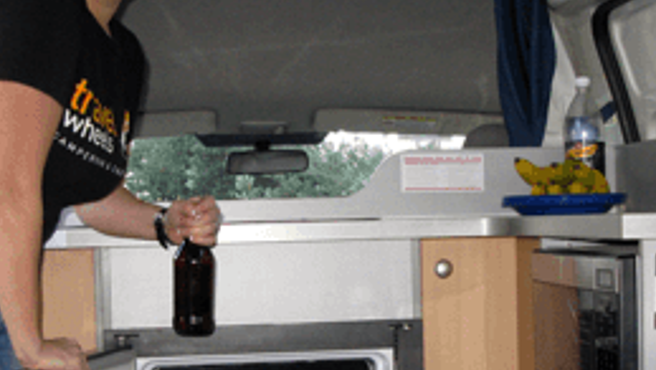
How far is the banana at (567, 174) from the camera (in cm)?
225.8
